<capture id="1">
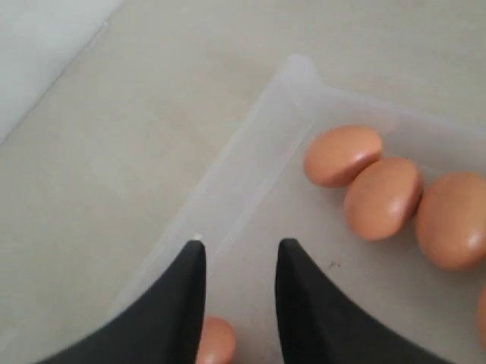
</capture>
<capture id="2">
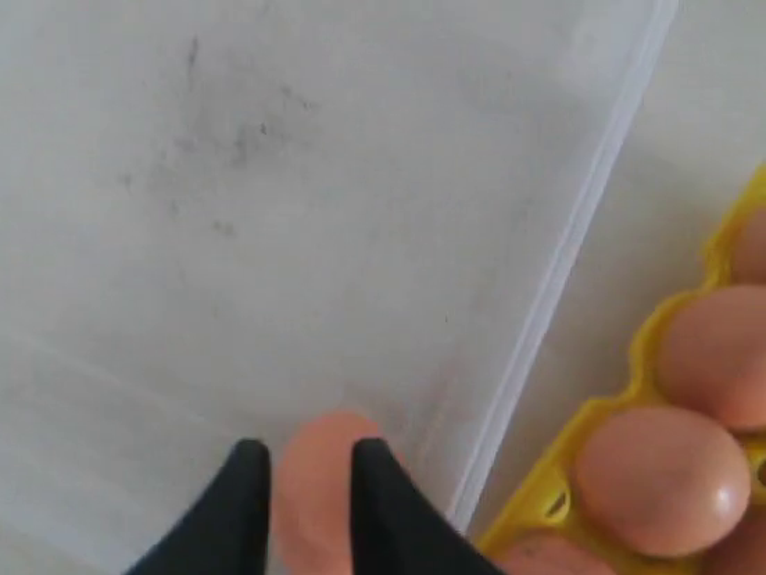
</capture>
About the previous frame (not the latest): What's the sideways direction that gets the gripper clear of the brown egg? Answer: left
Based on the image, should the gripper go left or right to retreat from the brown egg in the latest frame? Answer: left
